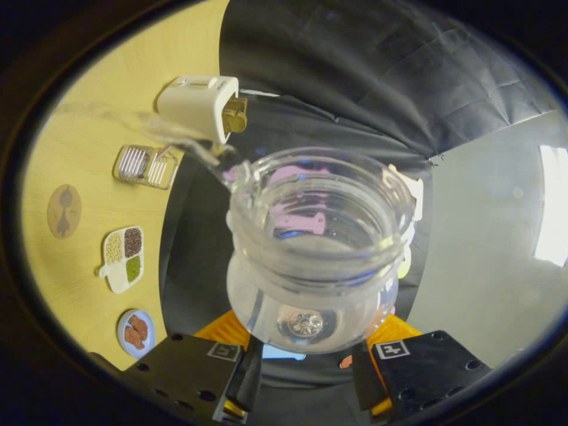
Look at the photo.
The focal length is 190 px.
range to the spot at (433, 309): 0.90m.
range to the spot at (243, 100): 0.40m.
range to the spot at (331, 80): 0.64m.
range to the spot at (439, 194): 1.04m.
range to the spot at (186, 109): 0.31m.
